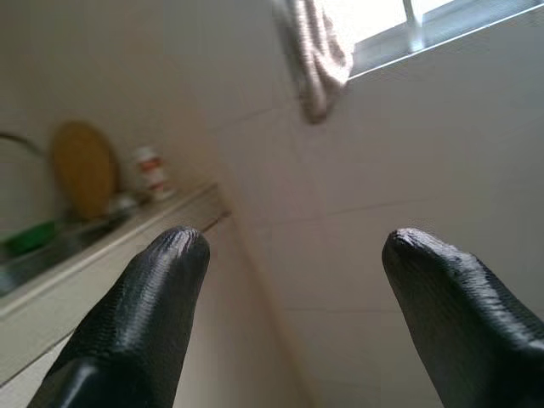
Operator: 0.4 m — is the point at (275, 331) closer than that to the camera?
Robot: no
Operator: What depth does the camera see the point at (187, 209) at? Measure in m.
Robot: Looks like 0.743 m.
Operator: Is it more than 2 m from the camera to the point at (303, 279)?
Robot: no
Operator: What's the camera's distance to the point at (198, 146)? Measure in m.
Robot: 0.825 m from the camera.
